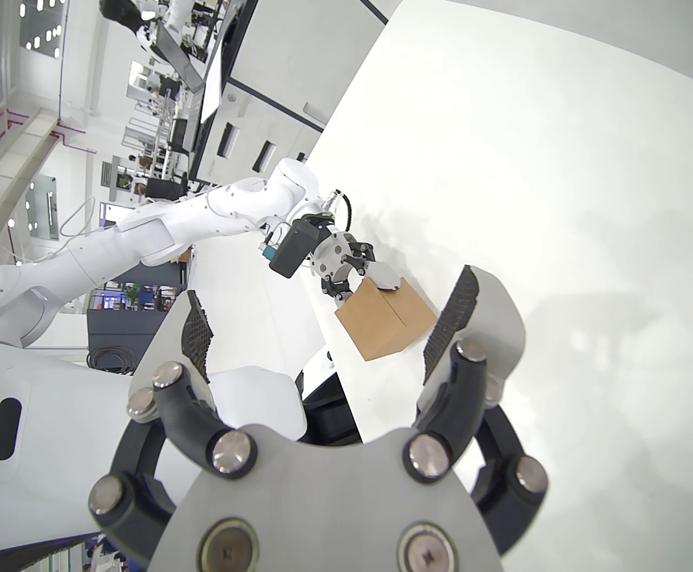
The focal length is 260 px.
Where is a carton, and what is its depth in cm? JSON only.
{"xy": [386, 324], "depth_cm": 31.9}
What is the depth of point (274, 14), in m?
0.621
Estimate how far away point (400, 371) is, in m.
0.406
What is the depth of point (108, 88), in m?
4.310
